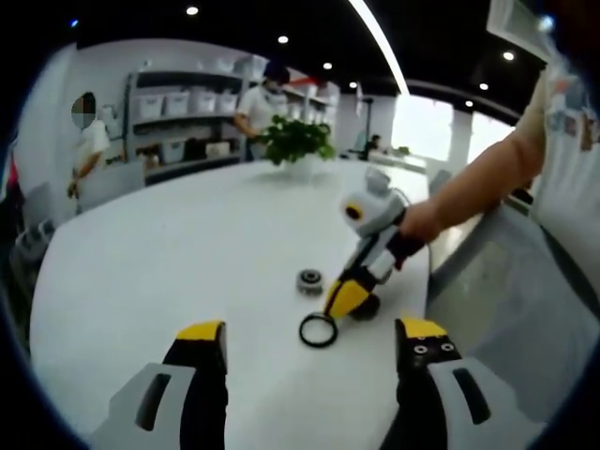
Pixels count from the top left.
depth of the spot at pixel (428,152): 3.908 m
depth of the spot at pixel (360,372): 0.172 m
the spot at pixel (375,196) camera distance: 0.242 m
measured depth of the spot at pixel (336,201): 0.664 m
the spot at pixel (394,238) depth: 0.221 m
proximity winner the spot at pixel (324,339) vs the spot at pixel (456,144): the spot at pixel (324,339)
